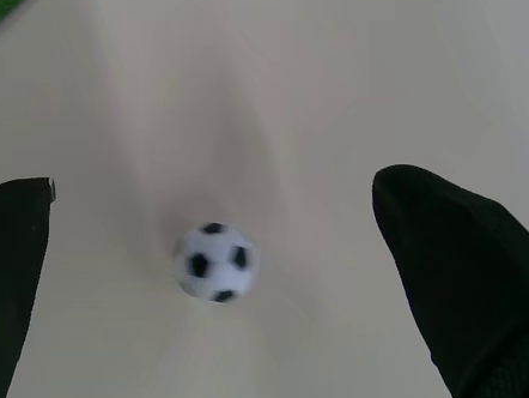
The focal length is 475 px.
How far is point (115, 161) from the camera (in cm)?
15.7
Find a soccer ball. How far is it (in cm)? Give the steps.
Pixel: (218, 261)
Opposite edges: (175, 262), (256, 262)
Size in the image = 256 - 175 = 81 px
Actual size ≈ 2.2 cm
Depth = focal length · actual size / size in the image = 475 · 2.2 / 81 = 12.9 cm
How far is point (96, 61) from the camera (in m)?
0.178
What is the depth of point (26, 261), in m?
0.084
